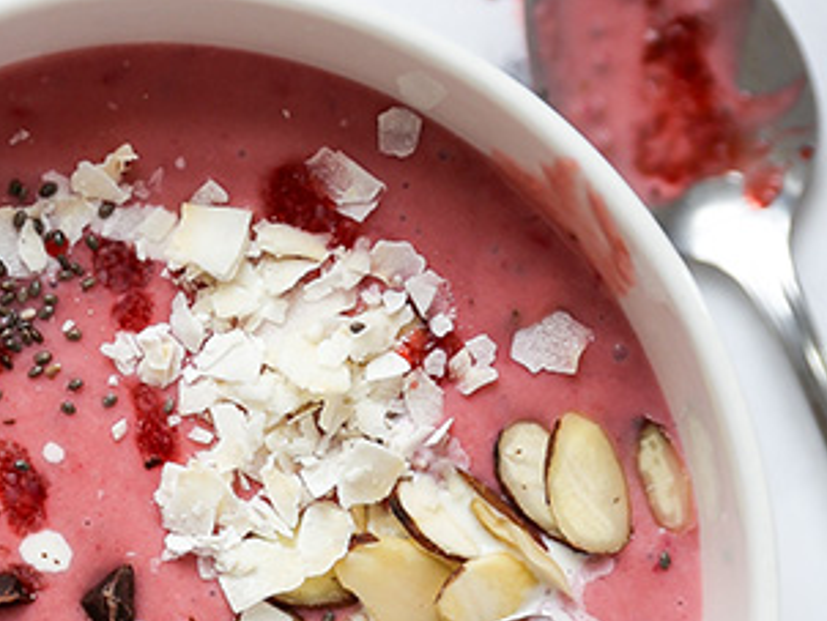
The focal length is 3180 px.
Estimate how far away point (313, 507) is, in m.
0.385
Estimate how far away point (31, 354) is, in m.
0.387
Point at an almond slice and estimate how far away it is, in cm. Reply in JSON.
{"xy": [587, 488], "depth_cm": 38.6}
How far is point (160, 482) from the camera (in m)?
0.386
